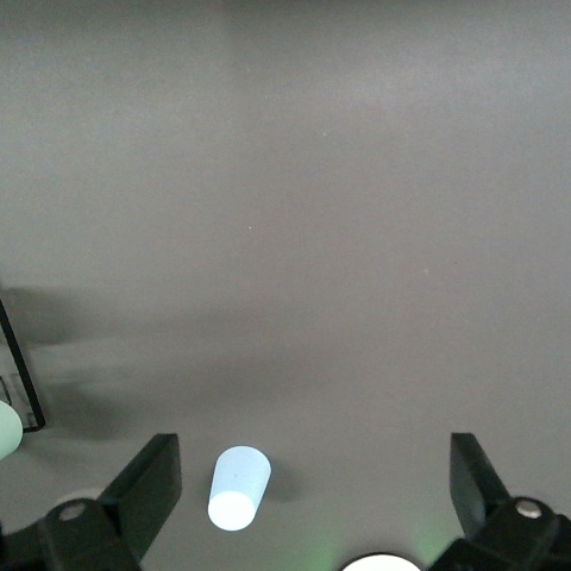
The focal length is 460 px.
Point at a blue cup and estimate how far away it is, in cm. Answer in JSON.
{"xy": [239, 488], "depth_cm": 56.1}
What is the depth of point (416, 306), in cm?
58.5
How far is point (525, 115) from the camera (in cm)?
52.8
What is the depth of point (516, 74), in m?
0.516
